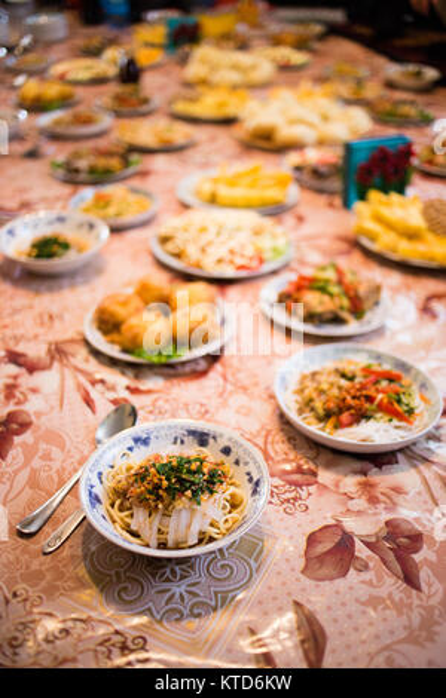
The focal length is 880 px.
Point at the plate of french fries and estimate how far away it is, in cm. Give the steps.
Location: (241, 189)
Edges: (177, 187), (298, 190)
Span in the image = sqrt((298 - 177)**2 + (190 - 187)**2) = 121 px
Actual span ~ 19.6 cm
Distance = focal length * actual span / span in the image = 880 * 19.6 / 121 = 142.5 cm
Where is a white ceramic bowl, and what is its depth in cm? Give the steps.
Location: (167, 446)
Edges: (81, 481), (266, 467)
Span in the image = sqrt((266 - 81)**2 + (481 - 467)**2) = 186 px
Actual span ~ 18.7 cm
Distance = focal length * actual span / span in the image = 880 * 18.7 / 186 = 88.5 cm
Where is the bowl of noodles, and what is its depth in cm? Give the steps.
Location: (174, 487)
Edges: (81, 493), (268, 481)
Span in the image = sqrt((268 - 81)**2 + (493 - 481)**2) = 187 px
Actual span ~ 17.8 cm
Distance = focal length * actual span / span in the image = 880 * 17.8 / 187 = 83.8 cm
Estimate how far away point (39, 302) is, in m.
1.184
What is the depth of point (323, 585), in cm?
82.0
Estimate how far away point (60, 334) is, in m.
1.115
